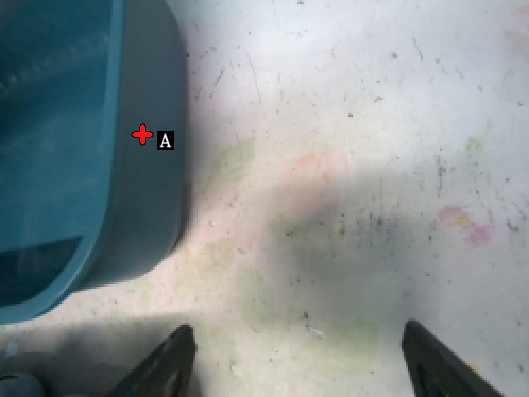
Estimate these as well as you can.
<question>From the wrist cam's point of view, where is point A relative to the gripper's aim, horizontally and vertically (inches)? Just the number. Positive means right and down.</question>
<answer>[-3.3, -2.5]</answer>
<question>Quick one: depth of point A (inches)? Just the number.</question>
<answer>4.9</answer>
